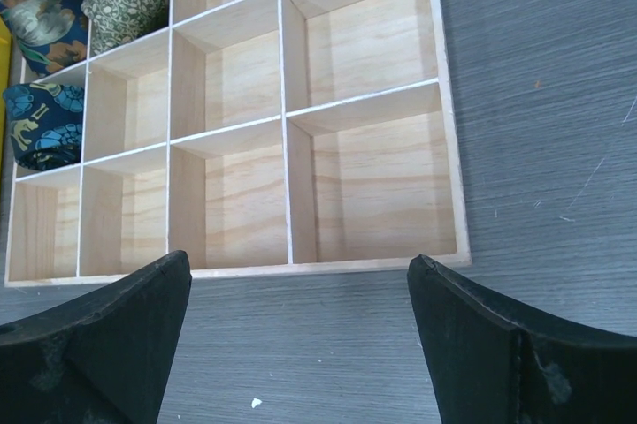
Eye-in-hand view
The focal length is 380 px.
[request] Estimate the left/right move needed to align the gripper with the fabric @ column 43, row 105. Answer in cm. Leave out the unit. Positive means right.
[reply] -25.2
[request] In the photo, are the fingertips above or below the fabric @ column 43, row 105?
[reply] below
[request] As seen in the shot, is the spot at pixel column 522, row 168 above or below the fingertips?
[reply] above
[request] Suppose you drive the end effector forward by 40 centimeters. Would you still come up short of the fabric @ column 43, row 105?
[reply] no
